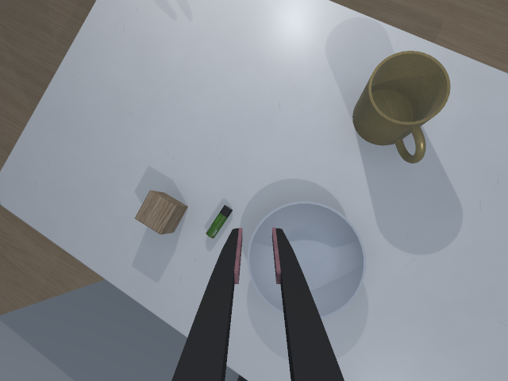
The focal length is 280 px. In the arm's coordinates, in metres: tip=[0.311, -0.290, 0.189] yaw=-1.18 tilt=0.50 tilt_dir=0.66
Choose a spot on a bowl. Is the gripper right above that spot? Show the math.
Bowl: pixel (316, 252)
Where the gripper would land: (283, 220)
Gap right in the picture ≈ 0.043 m
Gap up in the picture ≈ -0.045 m
Picture right, in the arm's axes = (cos(yaw), sin(yaw)) = (cos(-1.18), sin(-1.18)) = (0.381, -0.925)
Picture up, in the arm's axes = (-sin(yaw), cos(yaw)) = (0.925, 0.381)
Move = gap right × picture right + gap up × picture up = 0.043 × (0.381, -0.925) + (-0.045) × (0.925, 0.381) = (-0.025, -0.057) m
New position = tip + move = (0.311, -0.290) + (-0.025, -0.057) = (0.286, -0.347) m
Distance to move = √((-0.025)² + (-0.057)²) = 0.062 m
Lined up (within 0.02 m)? 0.062 ≥ 0.02, so no
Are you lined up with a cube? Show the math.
Cube: pixel (161, 212)
Where the gripper would land: (283, 220)
Gap right in the picture ≈ -0.164 m
Gap up in the picture ≈ 0.010 m
Picture right, in the arm's axes = (cos(yaw), sin(yaw)) = (cos(-1.18), sin(-1.18)) = (0.381, -0.925)
Picture up, in the arm's axes = (-sin(yaw), cos(yaw)) = (0.925, 0.381)
Move = gap right × picture right + gap up × picture up = -0.164 × (0.381, -0.925) + 0.010 × (0.925, 0.381) = (-0.053, 0.156) m
New position = tip + move = (0.311, -0.290) + (-0.053, 0.156) = (0.258, -0.134) m
Distance to move = √((-0.053)² + 0.156²) = 0.165 m
Lined up (within 0.02 m)? 0.165 ≥ 0.02, so no
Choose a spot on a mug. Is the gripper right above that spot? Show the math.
Mug: pixel (402, 99)
Where the gripper would land: (283, 220)
Gap right in the picture ≈ 0.163 m
Gap up in the picture ≈ 0.164 m
Picture right, in the arm's axes = (cos(yaw), sin(yaw)) = (cos(-1.18), sin(-1.18)) = (0.381, -0.925)
Picture up, in the arm's axes = (-sin(yaw), cos(yaw)) = (0.925, 0.381)
Move = gap right × picture right + gap up × picture up = 0.163 × (0.381, -0.925) + 0.164 × (0.925, 0.381) = (0.214, -0.088) m
New position = tip + move = (0.311, -0.290) + (0.214, -0.088) = (0.525, -0.378) m
Distance to move = √(0.214² + (-0.088)²) = 0.231 m
Lined up (within 0.02 m)? 0.231 ≥ 0.02, so no
